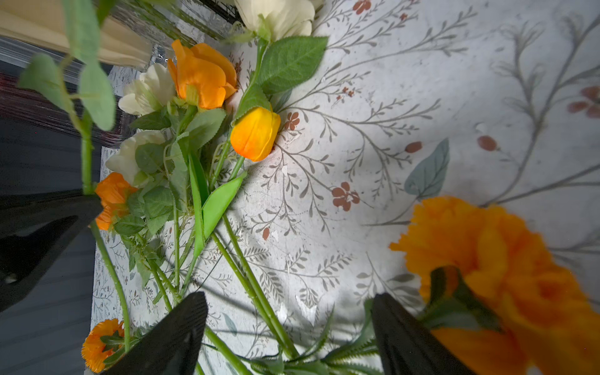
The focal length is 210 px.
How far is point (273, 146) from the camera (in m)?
0.192
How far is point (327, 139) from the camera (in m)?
0.158
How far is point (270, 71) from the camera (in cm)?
16.9
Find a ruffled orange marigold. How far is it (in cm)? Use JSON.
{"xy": [538, 342], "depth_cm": 6.3}
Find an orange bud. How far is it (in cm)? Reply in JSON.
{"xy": [255, 130], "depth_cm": 16.8}
